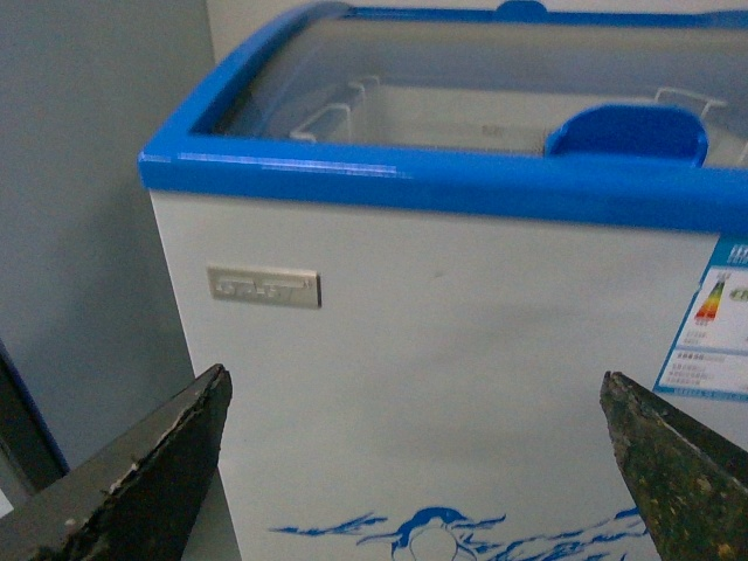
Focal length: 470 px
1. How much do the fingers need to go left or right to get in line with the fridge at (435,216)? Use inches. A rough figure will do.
1 in right
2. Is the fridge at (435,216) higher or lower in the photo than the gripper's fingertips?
higher
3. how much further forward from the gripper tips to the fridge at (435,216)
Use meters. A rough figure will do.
around 0.15 m
